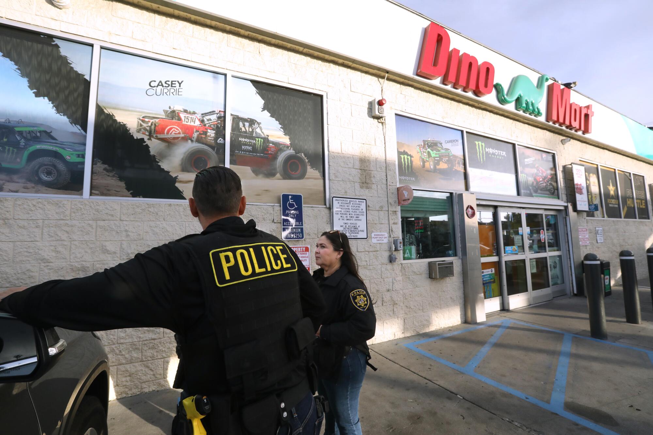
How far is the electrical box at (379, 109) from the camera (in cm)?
588.7
